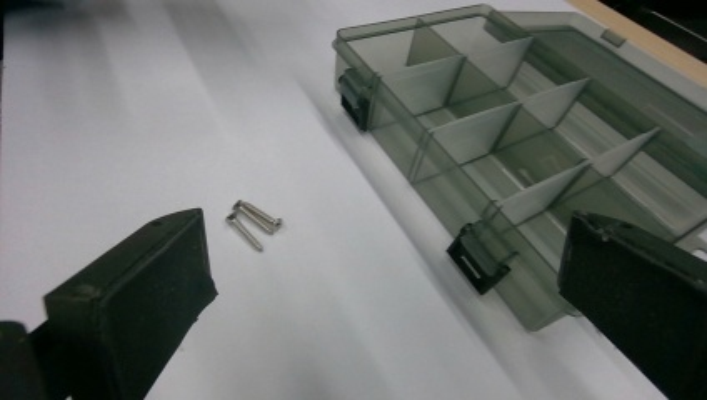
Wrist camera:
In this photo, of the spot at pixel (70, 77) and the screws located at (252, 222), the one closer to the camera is the screws located at (252, 222).
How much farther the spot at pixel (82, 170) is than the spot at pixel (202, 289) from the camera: 10.8 cm.
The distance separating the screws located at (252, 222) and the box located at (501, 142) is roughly 15.2 cm.
